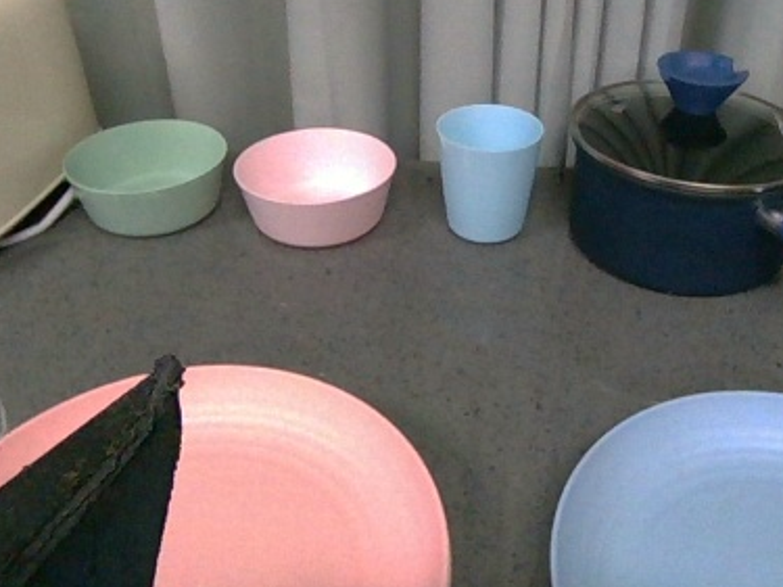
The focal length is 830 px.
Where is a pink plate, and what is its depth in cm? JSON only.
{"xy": [305, 556], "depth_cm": 36.4}
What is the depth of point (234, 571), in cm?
35.8
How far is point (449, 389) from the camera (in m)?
0.469
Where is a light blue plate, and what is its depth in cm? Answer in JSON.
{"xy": [727, 565], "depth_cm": 37.1}
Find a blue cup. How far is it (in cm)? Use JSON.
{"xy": [481, 199], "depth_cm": 57.6}
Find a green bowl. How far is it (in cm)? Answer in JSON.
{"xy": [176, 157], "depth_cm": 65.9}
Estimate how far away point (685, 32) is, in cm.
65.1
